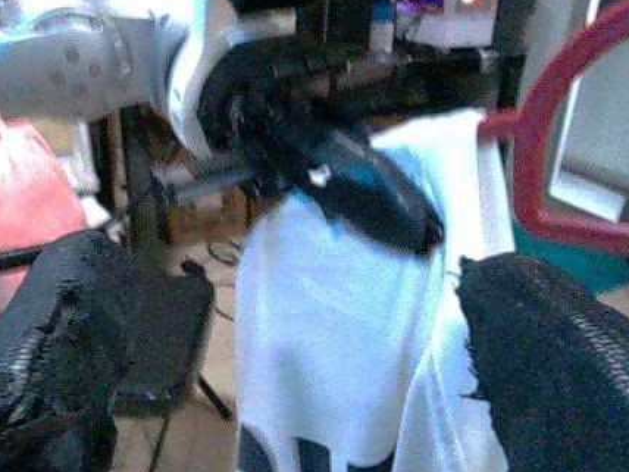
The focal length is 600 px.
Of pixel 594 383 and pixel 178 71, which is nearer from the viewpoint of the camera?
pixel 594 383

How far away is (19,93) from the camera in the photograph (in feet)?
0.794

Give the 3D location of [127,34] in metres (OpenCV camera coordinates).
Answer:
(-0.082, -0.088, 0.248)

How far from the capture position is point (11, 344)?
6.5 cm

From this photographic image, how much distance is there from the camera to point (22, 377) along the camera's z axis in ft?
0.203

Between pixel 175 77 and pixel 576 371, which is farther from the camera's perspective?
pixel 175 77

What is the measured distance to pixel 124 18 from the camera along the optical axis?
24.6cm

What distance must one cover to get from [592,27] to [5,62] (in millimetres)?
215

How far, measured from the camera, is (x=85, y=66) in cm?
24.5

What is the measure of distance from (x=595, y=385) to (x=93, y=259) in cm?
6.7

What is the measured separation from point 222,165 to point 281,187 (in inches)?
0.94

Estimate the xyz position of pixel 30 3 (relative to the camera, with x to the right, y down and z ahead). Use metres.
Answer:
(-0.120, -0.098, 0.234)

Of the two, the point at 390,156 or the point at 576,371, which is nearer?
the point at 576,371

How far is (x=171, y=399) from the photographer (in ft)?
2.875

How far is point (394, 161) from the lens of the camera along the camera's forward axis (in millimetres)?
190

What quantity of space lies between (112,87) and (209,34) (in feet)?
0.212

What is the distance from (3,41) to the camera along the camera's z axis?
0.752 feet

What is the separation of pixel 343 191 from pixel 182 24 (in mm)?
114

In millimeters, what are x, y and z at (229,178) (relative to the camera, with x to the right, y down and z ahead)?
(-32, -22, 222)

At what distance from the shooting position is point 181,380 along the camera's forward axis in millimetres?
893

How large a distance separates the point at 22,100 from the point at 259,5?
0.381 ft
